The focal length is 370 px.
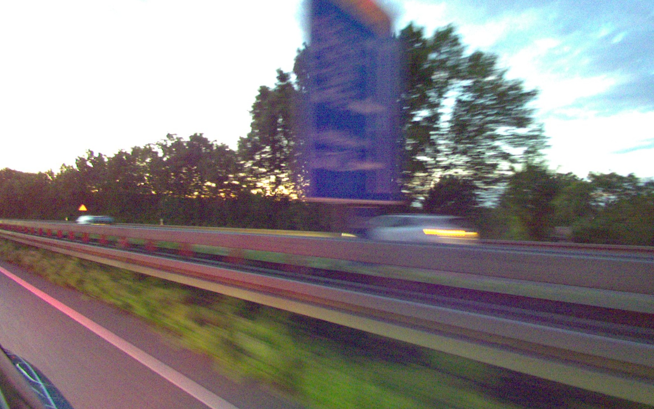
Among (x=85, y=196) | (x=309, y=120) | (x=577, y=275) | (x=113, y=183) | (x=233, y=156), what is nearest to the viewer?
(x=309, y=120)

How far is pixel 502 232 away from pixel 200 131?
31974 mm

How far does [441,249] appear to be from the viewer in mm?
11568

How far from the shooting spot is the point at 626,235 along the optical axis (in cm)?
2175

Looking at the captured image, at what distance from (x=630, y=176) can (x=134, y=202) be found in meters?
60.7

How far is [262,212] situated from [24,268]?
722 inches

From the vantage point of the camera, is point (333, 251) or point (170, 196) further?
point (170, 196)

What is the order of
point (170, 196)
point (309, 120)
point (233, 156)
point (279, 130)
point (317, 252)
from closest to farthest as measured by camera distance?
point (309, 120)
point (317, 252)
point (279, 130)
point (233, 156)
point (170, 196)

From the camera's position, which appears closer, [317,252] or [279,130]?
[317,252]

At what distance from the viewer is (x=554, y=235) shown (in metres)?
26.8

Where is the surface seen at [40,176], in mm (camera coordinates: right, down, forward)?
(-55807, -5259, 72522)

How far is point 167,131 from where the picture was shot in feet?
119

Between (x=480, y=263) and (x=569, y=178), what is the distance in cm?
1936

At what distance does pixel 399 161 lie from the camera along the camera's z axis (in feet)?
20.4

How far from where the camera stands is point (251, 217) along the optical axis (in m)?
28.9

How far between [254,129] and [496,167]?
17220 mm

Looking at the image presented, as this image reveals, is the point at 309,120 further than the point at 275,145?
No

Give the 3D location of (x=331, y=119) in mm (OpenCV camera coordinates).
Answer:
(64, -1082, 4820)

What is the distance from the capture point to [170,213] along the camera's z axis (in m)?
37.2

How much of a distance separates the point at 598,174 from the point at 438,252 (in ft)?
161

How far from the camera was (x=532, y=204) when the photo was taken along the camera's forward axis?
1033 inches

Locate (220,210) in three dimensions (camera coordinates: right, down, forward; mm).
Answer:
(-9138, 551, 31802)

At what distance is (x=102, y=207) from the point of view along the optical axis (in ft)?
171
